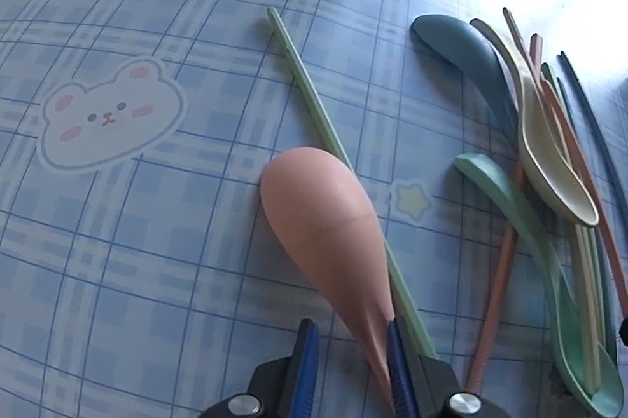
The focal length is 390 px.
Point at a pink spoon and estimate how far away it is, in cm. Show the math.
Position in the image: (319, 210)
Edge pixels: (315, 287), (384, 244)
Size in pixels = sqrt((384 - 315)^2 + (287 - 244)^2) = 81 px
Actual size ≈ 2.7 cm
Depth = focal length * actual size / size in pixels = 390 * 2.7 / 81 = 13.0 cm
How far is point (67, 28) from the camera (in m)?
0.139
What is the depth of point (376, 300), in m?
0.132
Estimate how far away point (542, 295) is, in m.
0.176
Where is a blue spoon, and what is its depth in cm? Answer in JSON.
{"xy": [453, 38], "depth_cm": 18.7}
